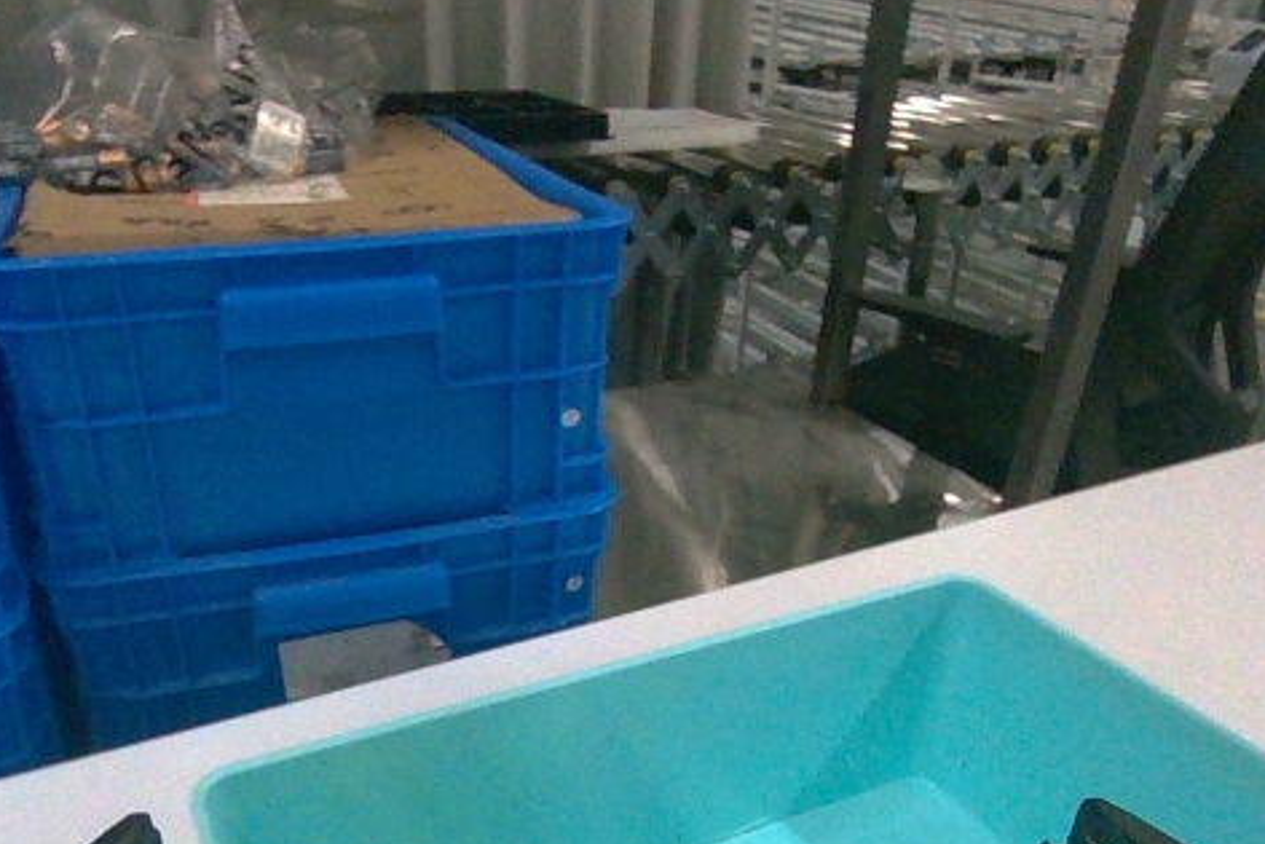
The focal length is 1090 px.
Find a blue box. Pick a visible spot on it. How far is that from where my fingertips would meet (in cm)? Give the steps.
Where the fingertips would meet: pixel (619, 830), depth ≈ 10.0 cm
Blue box: pixel (234, 397), depth ≈ 52.6 cm
Ahead = object depth − fingertip depth = 52.6 − 10.0 = 42.6 cm
Right of the fingertips ≈ -15.0 cm
Down from the fingertips ≈ -11.4 cm
Total distance = √(ahead² + right² + down²) = √(42.6² + (-15.0)² + (-11.4)²) = 46.6 cm
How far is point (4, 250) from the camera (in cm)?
49.3
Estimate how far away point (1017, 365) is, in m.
1.342
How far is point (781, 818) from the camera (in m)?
0.454
